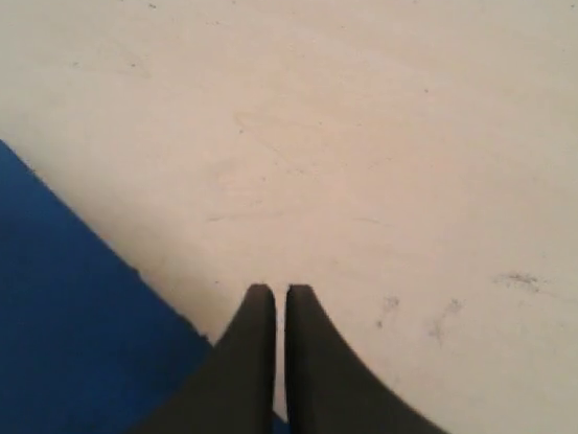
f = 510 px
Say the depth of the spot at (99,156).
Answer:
~16.1 cm
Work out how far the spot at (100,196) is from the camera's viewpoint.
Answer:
~15.5 cm
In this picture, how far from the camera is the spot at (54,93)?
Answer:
~17.1 cm
